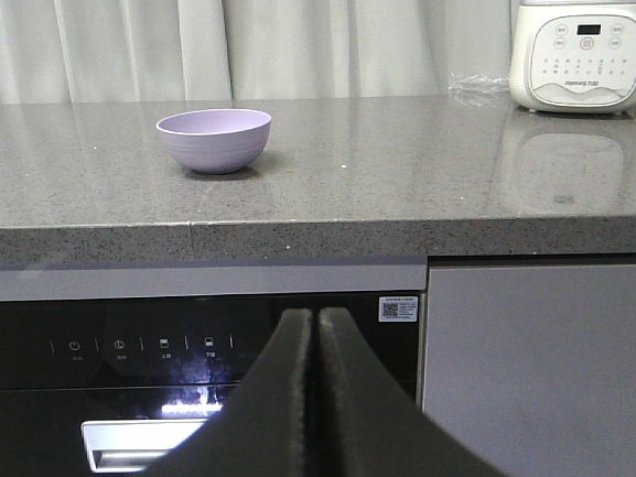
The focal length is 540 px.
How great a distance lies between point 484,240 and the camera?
0.512 m

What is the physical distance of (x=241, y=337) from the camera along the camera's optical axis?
583mm

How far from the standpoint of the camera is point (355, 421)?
0.077 meters

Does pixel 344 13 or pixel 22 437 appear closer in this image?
pixel 22 437

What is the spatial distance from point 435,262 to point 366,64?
650 mm

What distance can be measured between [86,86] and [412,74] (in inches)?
25.56

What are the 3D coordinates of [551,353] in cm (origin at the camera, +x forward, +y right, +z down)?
(57.9, 24.1, 11.8)

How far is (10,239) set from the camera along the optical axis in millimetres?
518

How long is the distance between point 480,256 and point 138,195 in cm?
35.7

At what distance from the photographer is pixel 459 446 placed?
72mm

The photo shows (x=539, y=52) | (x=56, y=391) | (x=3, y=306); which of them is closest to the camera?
(x=3, y=306)

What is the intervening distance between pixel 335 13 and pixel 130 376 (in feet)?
2.506

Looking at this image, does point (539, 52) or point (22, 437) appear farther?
point (539, 52)

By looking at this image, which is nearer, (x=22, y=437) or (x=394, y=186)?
(x=394, y=186)

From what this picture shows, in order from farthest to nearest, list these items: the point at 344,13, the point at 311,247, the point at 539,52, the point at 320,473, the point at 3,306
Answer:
1. the point at 344,13
2. the point at 539,52
3. the point at 3,306
4. the point at 311,247
5. the point at 320,473

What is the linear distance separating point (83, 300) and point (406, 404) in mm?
544

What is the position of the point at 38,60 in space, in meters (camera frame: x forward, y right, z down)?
(1.078, -0.551, -0.353)

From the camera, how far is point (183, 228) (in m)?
0.511

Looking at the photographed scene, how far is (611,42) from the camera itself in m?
0.782

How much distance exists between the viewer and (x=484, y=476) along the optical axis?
6.4 cm

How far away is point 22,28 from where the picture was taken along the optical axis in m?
1.050

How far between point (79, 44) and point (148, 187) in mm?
617

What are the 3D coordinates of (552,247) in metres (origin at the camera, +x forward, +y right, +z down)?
(0.514, 0.217, 0.008)
